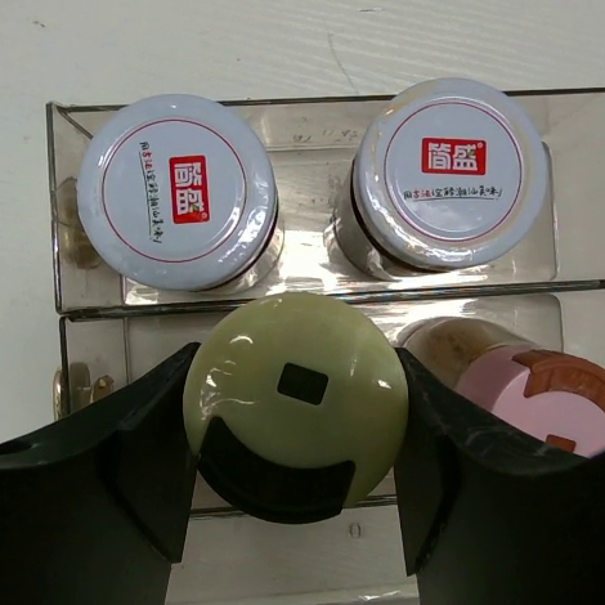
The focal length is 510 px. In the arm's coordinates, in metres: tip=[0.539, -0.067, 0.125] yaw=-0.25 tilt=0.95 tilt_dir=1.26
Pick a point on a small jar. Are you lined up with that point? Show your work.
Small jar: at (175, 183)
Where the gripper would land if lowered straight down: (297, 357)
Gap right in the image: about -0.038 m
Gap up in the image: about 0.053 m
Image right, in the arm's axes = (cos(yaw), sin(yaw)) = (cos(-0.25), sin(-0.25)) = (0.969, -0.247)
Image up, in the arm's axes = (-sin(yaw), cos(yaw)) = (0.247, 0.969)
Move = gap right * image right + gap up * image up = -0.038 * (0.969, -0.247) + 0.053 * (0.247, 0.969) = (-0.024, 0.061) m
Target = tip + move = (0.539, -0.067) + (-0.024, 0.061) = (0.515, -0.006) m
Distance to move = sqrt((-0.024)^2 + 0.061^2) = 0.066 m
Lined up (within 0.02 m)? 0.066 >= 0.02, so no
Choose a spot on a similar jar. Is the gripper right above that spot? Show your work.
Similar jar: at (561, 398)
Where the gripper would land if lowered straight down: (297, 357)
Gap right in the image: about 0.077 m
Gap up in the image: about -0.012 m
Image right, in the arm's axes = (cos(yaw), sin(yaw)) = (cos(-0.25), sin(-0.25)) = (0.969, -0.247)
Image up, in the arm's axes = (-sin(yaw), cos(yaw)) = (0.247, 0.969)
Move = gap right * image right + gap up * image up = 0.077 * (0.969, -0.247) + (-0.012) * (0.247, 0.969) = (0.072, -0.031) m
Target = tip + move = (0.539, -0.067) + (0.072, -0.031) = (0.611, -0.098) m
Distance to move = sqrt(0.072^2 + (-0.031)^2) = 0.078 m
Lined up (within 0.02 m)? 0.078 >= 0.02, so no
